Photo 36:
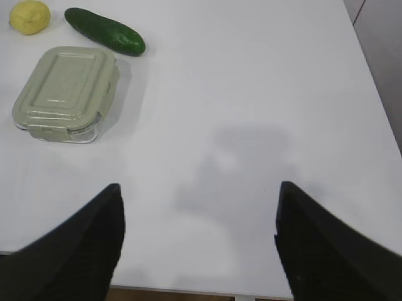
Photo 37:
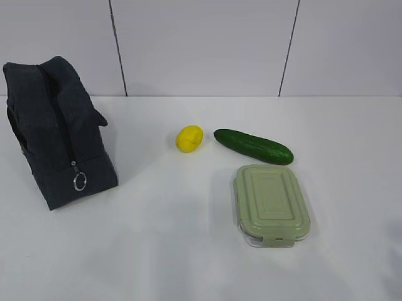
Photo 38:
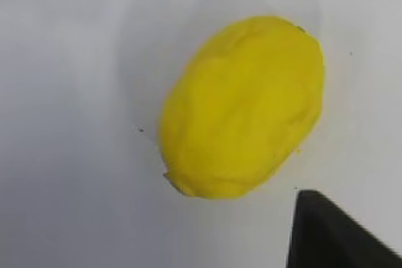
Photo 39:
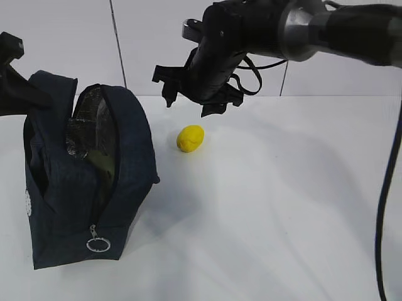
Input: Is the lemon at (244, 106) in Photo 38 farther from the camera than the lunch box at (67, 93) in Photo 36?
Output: No.
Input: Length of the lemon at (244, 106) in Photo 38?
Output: 0.069 metres.
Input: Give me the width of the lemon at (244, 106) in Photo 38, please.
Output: 0.047 metres.
